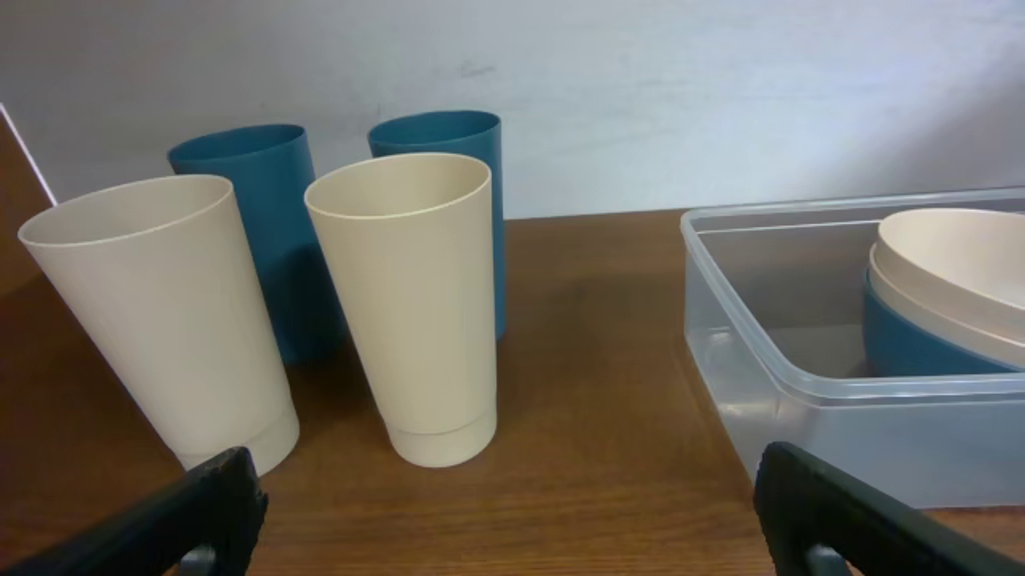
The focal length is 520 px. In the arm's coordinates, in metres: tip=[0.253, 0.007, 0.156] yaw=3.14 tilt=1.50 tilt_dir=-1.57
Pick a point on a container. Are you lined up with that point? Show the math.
Container: at (923, 434)
Going straight down, the gripper lands: below the picture
Gap right in the picture: about 0.173 m
Gap up in the picture: about 0.097 m
Picture right, in the arm's axes = (cos(yaw), sin(yaw)) = (cos(3.14), sin(3.14)) = (-1.000, 0.002)
Picture up, in the arm's axes = (-sin(yaw), cos(yaw)) = (-0.002, -1.000)
Move = gap right * picture right + gap up * picture up = 0.173 * (-1.000, 0.002) + 0.097 * (-0.002, -1.000) = (-0.173, -0.097) m
Target = tip + move = (0.253, 0.007) + (-0.173, -0.097) = (0.080, -0.090) m
Distance to move = sqrt((-0.173)^2 + (-0.097)^2) = 0.198 m
Lined up (within 0.02 m)? 0.198 >= 0.02, so no
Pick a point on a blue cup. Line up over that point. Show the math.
Blue cup: at (258, 154)
Going straight down, the gripper lands: below the picture
Gap right in the picture: about -0.160 m
Gap up in the picture: about 0.257 m
Picture right, in the arm's axes = (cos(yaw), sin(yaw)) = (cos(3.14), sin(3.14)) = (-1.000, 0.002)
Picture up, in the arm's axes = (-sin(yaw), cos(yaw)) = (-0.002, -1.000)
Move = gap right * picture right + gap up * picture up = -0.160 * (-1.000, 0.002) + 0.257 * (-0.002, -1.000) = (0.159, -0.257) m
Target = tip + move = (0.253, 0.007) + (0.159, -0.257) = (0.412, -0.250) m
Distance to move = sqrt(0.159^2 + (-0.257)^2) = 0.302 m
Already lined up (within 0.02 m)? 0.302 >= 0.02, so no
